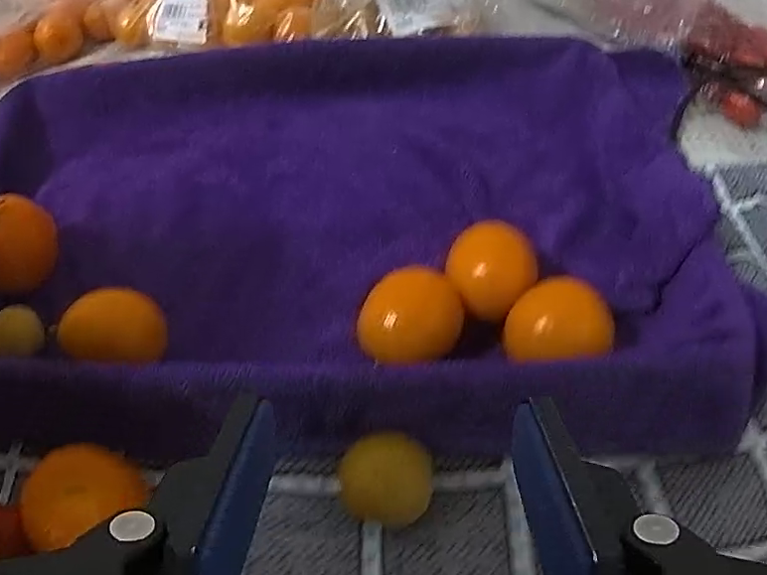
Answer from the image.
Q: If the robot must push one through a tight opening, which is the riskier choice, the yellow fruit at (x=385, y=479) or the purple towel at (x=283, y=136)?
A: the purple towel
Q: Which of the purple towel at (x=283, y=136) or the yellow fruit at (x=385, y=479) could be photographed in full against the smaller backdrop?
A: the yellow fruit
